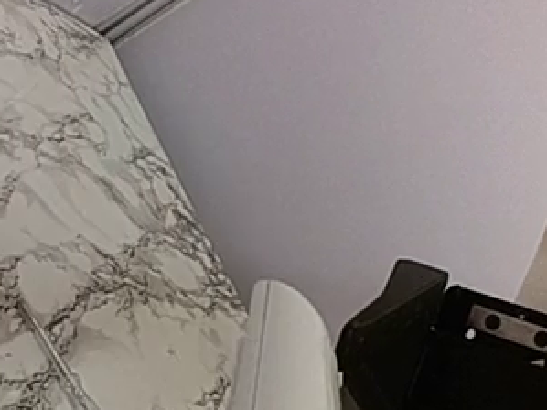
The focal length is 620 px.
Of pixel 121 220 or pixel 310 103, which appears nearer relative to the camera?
pixel 121 220

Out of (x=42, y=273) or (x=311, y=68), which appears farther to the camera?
(x=311, y=68)

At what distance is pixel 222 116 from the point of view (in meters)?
0.841

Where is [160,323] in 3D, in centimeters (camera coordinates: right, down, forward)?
(-10.0, 10.3, 53.1)

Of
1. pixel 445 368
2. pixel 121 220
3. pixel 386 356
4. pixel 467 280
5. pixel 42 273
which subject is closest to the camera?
pixel 386 356

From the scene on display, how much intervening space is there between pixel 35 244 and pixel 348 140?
479 millimetres

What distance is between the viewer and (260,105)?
83.0 cm

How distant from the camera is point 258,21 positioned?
841 millimetres

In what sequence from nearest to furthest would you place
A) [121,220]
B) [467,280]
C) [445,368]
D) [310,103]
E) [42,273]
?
[445,368]
[42,273]
[121,220]
[467,280]
[310,103]

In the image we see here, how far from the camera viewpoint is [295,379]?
0.346 ft

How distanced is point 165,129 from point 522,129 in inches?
18.94

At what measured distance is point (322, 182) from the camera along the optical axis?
0.802 metres

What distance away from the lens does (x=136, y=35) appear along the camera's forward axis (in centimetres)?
88.2

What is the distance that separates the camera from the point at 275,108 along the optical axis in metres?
0.825

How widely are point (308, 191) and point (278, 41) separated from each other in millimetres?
212

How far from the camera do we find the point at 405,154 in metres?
0.782

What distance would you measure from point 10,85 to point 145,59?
0.388 meters

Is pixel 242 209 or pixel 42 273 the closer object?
pixel 42 273

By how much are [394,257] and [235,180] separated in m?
0.234

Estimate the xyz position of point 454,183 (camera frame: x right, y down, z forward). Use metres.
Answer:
(0.229, -0.030, 0.765)

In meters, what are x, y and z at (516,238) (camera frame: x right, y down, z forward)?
(0.308, 0.037, 0.741)

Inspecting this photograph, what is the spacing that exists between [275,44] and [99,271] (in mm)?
467

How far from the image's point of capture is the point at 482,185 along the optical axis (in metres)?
0.756
